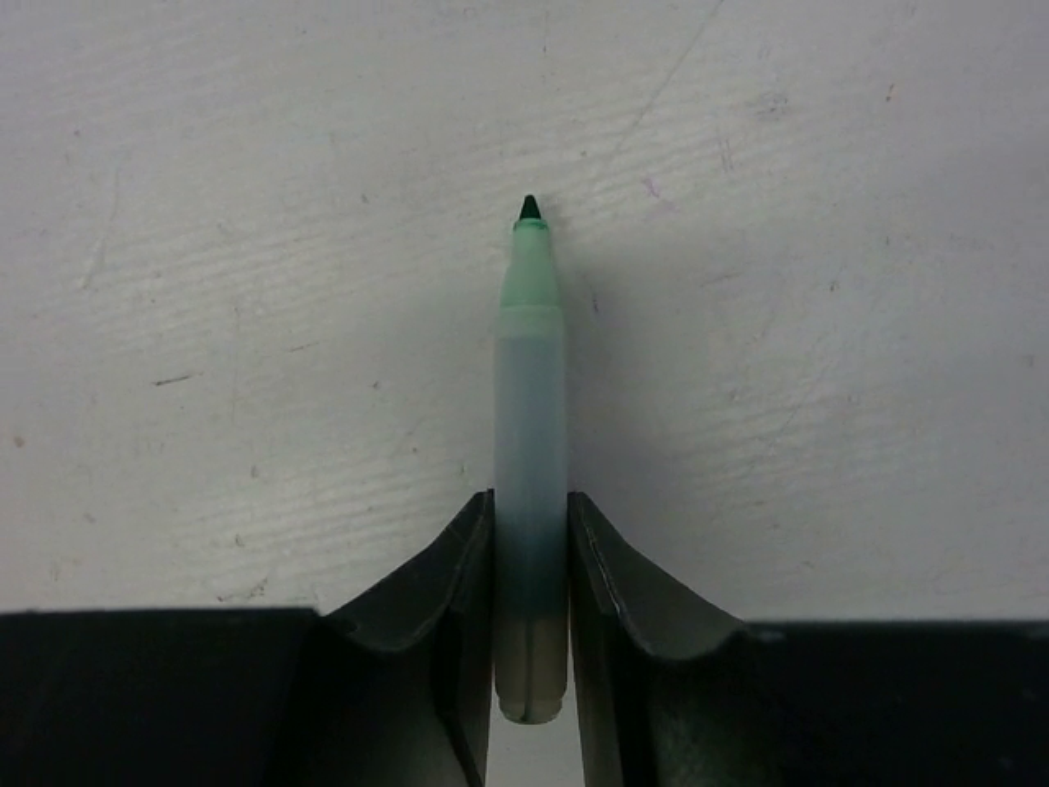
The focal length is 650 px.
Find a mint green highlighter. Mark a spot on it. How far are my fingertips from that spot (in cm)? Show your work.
Where the fingertips would meet: pixel (531, 481), depth ≈ 14.9 cm
Mint green highlighter: pixel (530, 643), depth ≈ 12.1 cm
Forward = object depth − fingertip depth = 12.1 − 14.9 = -2.8 cm
Right of the fingertips ≈ 0.0 cm
Down from the fingertips ≈ 2.7 cm
Total distance = √(forward² + right² + down²) = √((-2.8)² + 0.0² + 2.7²) = 3.9 cm
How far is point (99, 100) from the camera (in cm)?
14.4
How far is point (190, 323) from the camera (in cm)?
15.3
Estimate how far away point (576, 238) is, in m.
0.14
